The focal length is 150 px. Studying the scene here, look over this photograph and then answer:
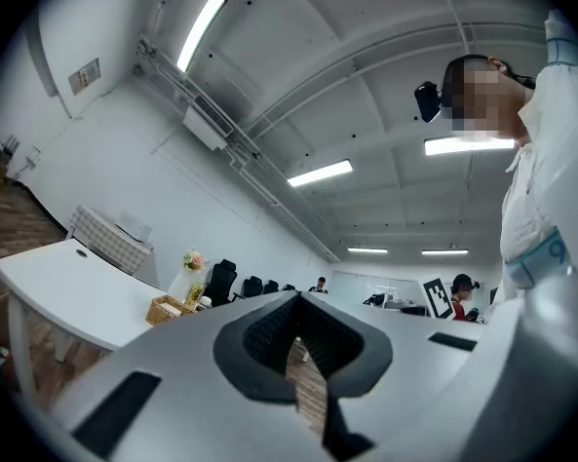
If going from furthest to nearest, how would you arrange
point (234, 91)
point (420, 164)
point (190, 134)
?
point (190, 134) → point (420, 164) → point (234, 91)

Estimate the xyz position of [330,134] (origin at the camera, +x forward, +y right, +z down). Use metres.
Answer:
(2.225, 0.725, -1.710)

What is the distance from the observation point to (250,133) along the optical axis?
2.61m

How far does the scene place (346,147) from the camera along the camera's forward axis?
92.11 inches

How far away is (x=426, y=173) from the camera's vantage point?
206.4 centimetres

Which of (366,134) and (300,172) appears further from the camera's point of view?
(300,172)

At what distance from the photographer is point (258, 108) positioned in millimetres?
1970

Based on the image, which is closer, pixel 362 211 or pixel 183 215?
pixel 183 215

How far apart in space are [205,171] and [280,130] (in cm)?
166.9

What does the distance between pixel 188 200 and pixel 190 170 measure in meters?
0.58

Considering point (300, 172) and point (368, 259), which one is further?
point (368, 259)

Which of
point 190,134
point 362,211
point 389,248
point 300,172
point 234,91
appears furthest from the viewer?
point 389,248

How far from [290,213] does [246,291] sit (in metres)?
2.01

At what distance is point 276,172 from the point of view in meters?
3.20

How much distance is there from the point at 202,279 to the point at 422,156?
3.40 meters

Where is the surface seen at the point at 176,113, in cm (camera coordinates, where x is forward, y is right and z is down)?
(199.1, -223.7, -224.0)

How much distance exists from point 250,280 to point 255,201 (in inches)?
73.00

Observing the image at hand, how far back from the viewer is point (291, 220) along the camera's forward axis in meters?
3.74

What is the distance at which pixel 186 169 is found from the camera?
2.32 m

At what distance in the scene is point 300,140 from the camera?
255.9 centimetres

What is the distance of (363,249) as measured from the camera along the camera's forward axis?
13.173 ft

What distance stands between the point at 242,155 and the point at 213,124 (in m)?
0.78

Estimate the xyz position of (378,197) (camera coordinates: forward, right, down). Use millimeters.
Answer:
(3174, 2187, -808)
